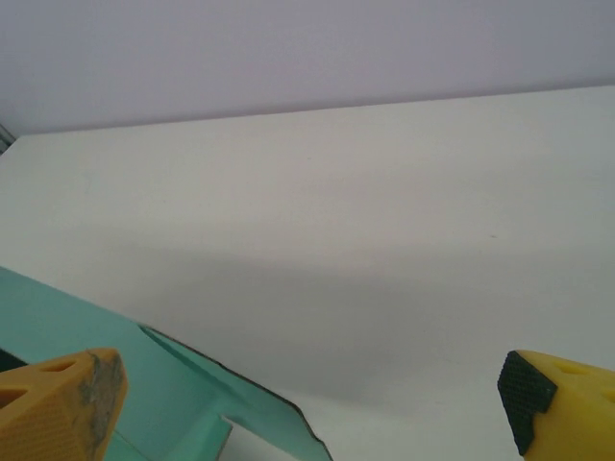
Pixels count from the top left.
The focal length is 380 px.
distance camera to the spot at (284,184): 463 millimetres
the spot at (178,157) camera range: 549 millimetres
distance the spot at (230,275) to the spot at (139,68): 375 millimetres
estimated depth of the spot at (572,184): 371 millimetres
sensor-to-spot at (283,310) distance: 352 millimetres
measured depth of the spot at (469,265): 340 millimetres
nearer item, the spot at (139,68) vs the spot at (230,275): the spot at (230,275)
